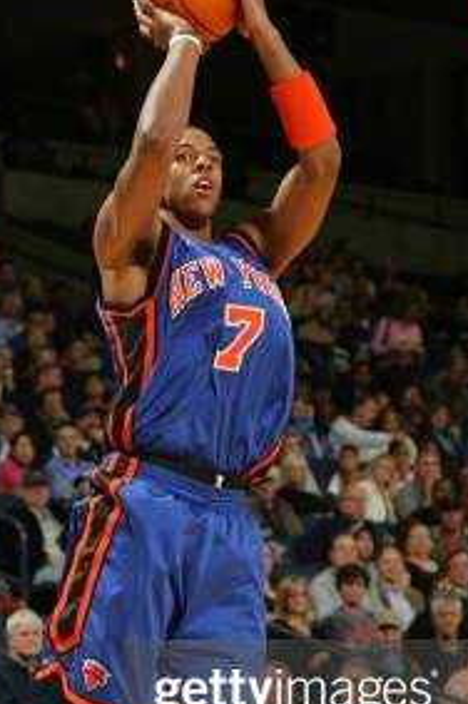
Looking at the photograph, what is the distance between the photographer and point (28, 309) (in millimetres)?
18566

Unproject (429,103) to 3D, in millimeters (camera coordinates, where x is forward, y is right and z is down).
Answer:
(29503, 2266, -2883)

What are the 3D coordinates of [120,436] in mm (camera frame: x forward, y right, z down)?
(6341, -284, 212)

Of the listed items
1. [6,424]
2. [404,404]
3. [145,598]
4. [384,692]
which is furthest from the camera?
[404,404]

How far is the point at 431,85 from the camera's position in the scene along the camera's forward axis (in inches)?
1164

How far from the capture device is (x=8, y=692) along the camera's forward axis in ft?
40.8

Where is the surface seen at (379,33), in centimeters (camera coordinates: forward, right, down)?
(2838, 162, -355)

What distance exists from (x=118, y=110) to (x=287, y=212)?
1990 cm

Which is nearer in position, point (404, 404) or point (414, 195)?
point (404, 404)

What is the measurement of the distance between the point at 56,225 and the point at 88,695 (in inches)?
711

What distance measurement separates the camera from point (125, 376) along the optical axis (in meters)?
6.30

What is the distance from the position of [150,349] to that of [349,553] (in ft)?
28.7

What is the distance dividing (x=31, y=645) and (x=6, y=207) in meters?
11.9

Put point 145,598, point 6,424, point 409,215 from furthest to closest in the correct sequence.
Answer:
point 409,215
point 6,424
point 145,598

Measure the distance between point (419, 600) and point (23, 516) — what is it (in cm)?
239

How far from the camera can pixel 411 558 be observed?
603 inches

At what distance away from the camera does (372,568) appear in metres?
15.0

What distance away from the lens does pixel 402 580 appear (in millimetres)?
14930

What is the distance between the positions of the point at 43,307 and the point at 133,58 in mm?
9428

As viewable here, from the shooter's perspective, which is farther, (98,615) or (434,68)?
(434,68)

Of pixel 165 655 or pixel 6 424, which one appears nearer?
pixel 165 655

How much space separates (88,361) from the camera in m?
17.6

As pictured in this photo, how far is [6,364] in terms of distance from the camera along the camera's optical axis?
54.3 feet
